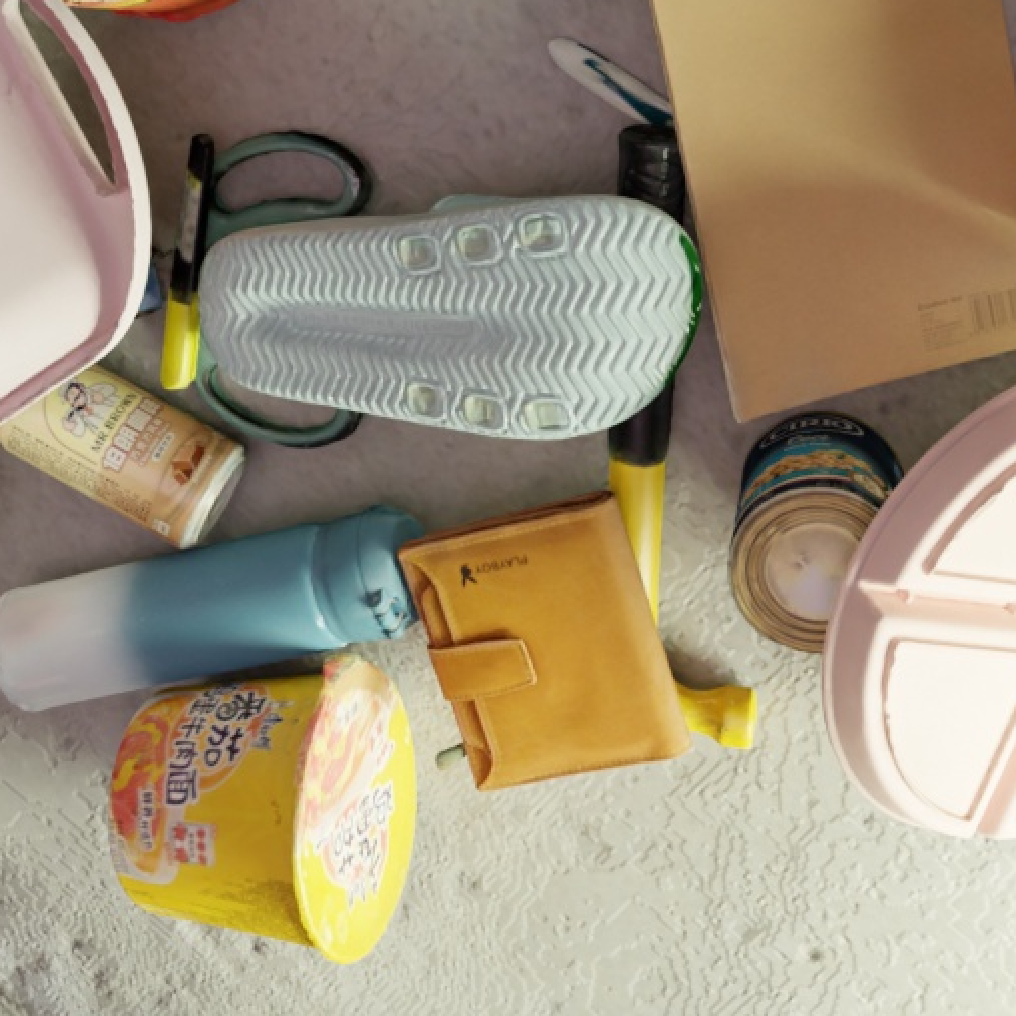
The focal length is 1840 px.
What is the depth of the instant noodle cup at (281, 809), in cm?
89.1
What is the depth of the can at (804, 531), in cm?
80.3
